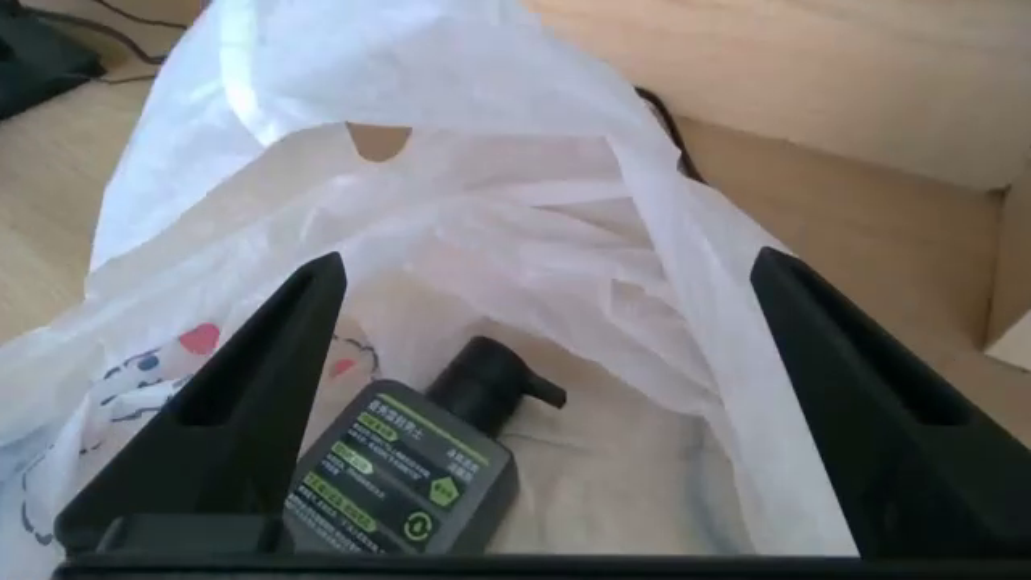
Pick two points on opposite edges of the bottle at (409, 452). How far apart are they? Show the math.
Physical span ≈ 6.5 cm
Endpoints: (342, 412), (506, 511)
Span in pixels = √((506 - 342)² + (511 - 412)²) = 192 px
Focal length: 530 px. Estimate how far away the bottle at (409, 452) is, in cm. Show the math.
Depth = focal length × physical span / span in pixels = 530 × 6.5 / 192 = 17.9 cm
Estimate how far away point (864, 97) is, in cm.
25.6
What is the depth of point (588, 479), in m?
0.190
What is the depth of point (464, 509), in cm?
16.0
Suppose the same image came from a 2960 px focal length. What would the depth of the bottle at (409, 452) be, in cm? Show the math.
Depth = focal length × physical span / span in pixels = 2960 × 6.5 / 192 = 100.2 cm
